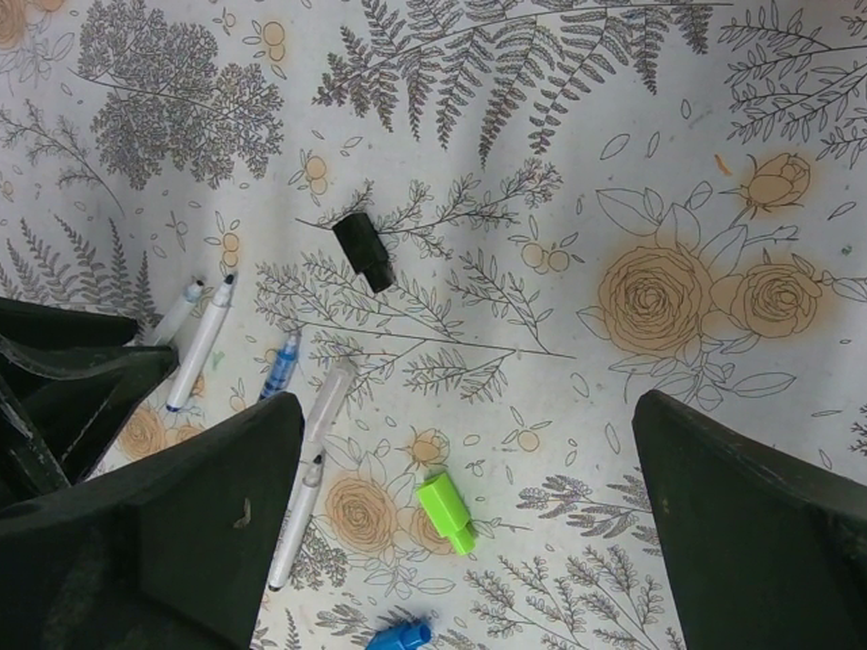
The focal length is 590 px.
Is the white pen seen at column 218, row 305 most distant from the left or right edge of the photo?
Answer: Right
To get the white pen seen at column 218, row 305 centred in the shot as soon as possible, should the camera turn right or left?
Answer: Left
